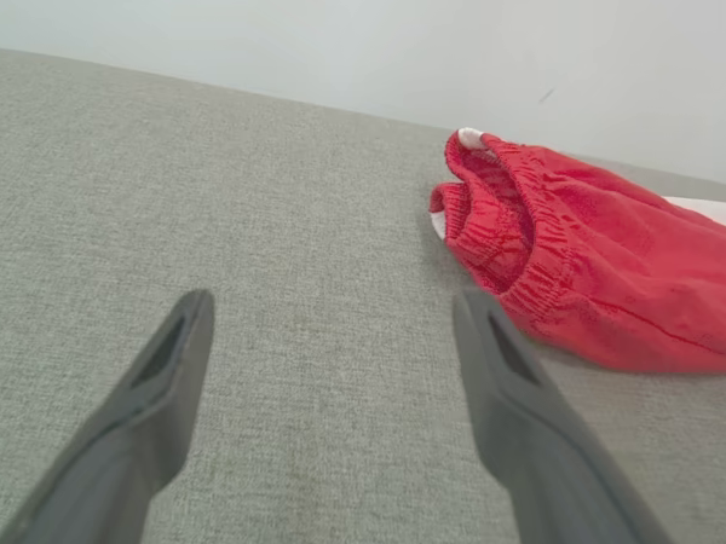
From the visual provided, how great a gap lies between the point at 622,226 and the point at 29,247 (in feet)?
0.90

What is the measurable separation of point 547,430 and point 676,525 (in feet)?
0.58

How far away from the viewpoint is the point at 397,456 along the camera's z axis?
204 millimetres

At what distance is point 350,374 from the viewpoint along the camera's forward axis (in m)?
0.23

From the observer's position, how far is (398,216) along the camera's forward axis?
0.32m

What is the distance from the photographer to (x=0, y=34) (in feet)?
1.83

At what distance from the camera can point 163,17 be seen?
56.5 cm

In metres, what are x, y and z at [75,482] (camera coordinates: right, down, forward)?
(-0.034, 0.025, 0.066)

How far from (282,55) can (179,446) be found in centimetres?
56.7

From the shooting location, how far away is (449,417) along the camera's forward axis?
221 mm

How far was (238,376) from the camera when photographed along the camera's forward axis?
21.3cm

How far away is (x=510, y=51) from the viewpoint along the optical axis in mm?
609

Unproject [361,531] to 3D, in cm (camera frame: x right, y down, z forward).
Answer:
(0.0, 8.2, 18.3)

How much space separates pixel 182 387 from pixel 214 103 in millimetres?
352

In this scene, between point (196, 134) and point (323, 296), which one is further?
point (196, 134)

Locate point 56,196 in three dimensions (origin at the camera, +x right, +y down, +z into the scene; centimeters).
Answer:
(-14.4, -3.6, 27.0)

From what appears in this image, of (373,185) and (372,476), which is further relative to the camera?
(373,185)

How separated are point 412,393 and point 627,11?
1.758ft

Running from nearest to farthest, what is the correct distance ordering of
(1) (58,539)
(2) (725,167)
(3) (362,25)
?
(1) (58,539) < (3) (362,25) < (2) (725,167)

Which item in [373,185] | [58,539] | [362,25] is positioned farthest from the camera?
[362,25]

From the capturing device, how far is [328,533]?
0.18 meters

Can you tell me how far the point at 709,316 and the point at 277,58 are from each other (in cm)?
47.3

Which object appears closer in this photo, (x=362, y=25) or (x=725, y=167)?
(x=362, y=25)
